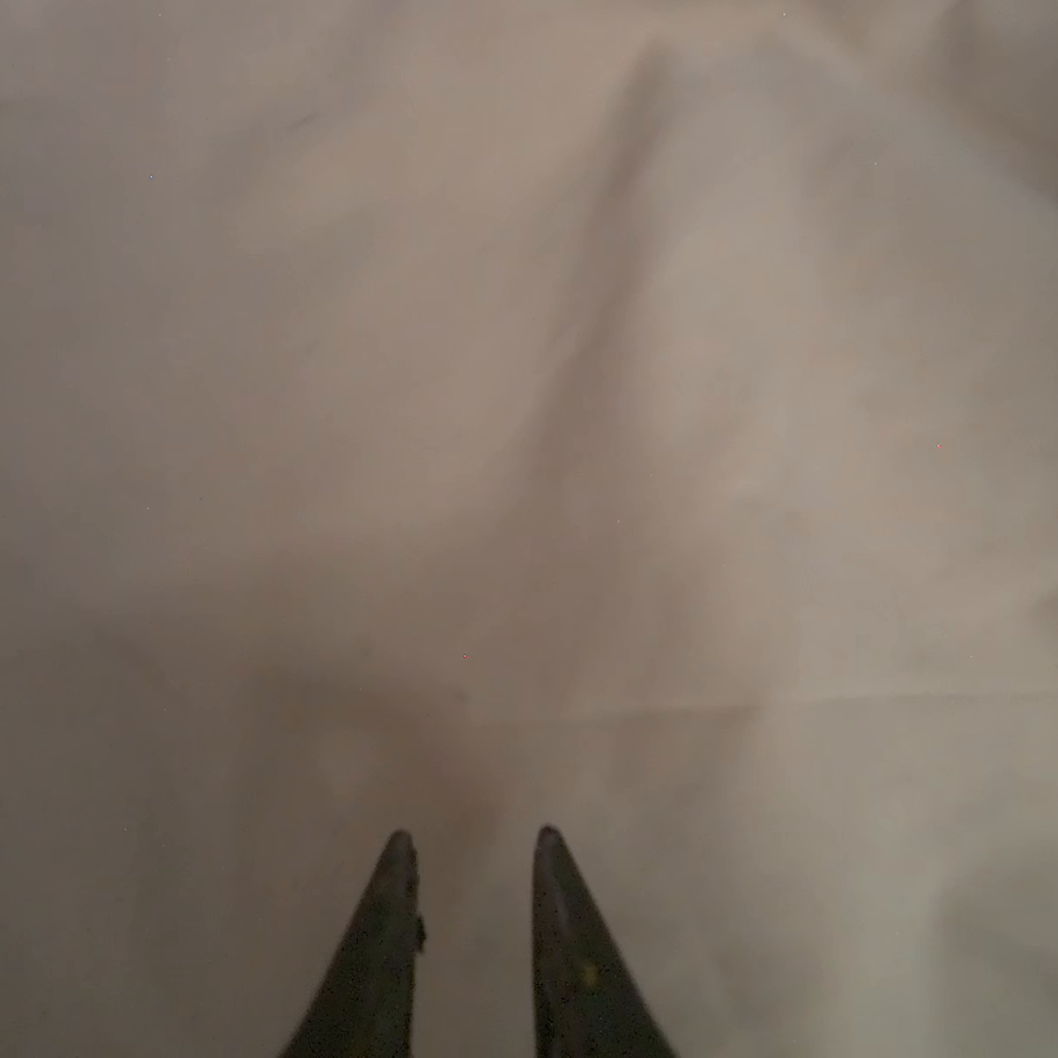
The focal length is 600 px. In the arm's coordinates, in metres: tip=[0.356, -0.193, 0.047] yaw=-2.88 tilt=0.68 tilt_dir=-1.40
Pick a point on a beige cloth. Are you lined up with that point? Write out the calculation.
Beige cloth: at (637, 424)
Spot straight below the gripper: (455, 806)
Gap right in the image ≈ 0.041 m
Gap up in the image ≈ 0.077 m
Image right, in the arm's axes = (cos(yaw), sin(yaw)) = (cos(-2.88), sin(-2.88)) = (-0.966, -0.259)
Image up, in the arm's axes = (-sin(yaw), cos(yaw)) = (0.259, -0.966)
Move = gap right × image right + gap up × image up = 0.041 × (-0.966, -0.259) + 0.077 × (0.259, -0.966) = (-0.020, -0.085) m
New position = tip + move = (0.356, -0.193) + (-0.020, -0.085) = (0.336, -0.278) m
Distance to move = √((-0.020)² + (-0.085)²) = 0.087 m
Lined up (within 0.02 m)? 0.087 ≥ 0.02, so no
